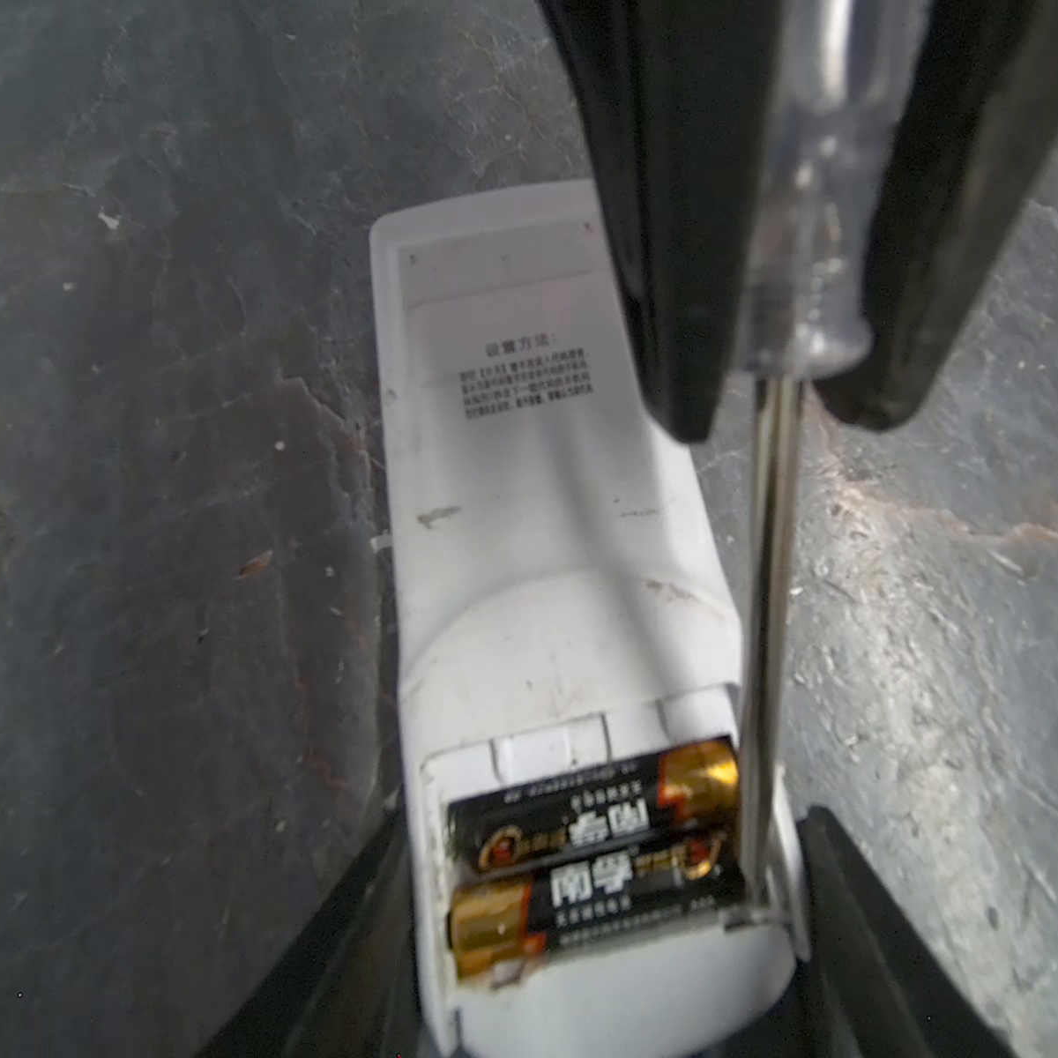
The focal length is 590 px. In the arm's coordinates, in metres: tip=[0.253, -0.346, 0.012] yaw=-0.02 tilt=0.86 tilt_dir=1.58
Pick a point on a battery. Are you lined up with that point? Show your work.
Battery: at (595, 806)
Spot straight below the gripper: (604, 853)
Gap right in the image ≈ -0.001 m
Gap up in the image ≈ 0.006 m
Image right, in the arm's axes = (cos(yaw), sin(yaw)) = (cos(-0.02), sin(-0.02)) = (1.000, -0.020)
Image up, in the arm's axes = (-sin(yaw), cos(yaw)) = (0.020, 1.000)
Move = gap right · image right + gap up · image up = -0.001 · (1.000, -0.020) + 0.006 · (0.020, 1.000) = (-0.001, 0.006) m
Target = tip + move = (0.253, -0.346) + (-0.001, 0.006) = (0.252, -0.340) m
Distance to move = √((-0.001)² + 0.006²) = 0.006 m
Lined up (within 0.02 m)? 0.006 < 0.02, so yes
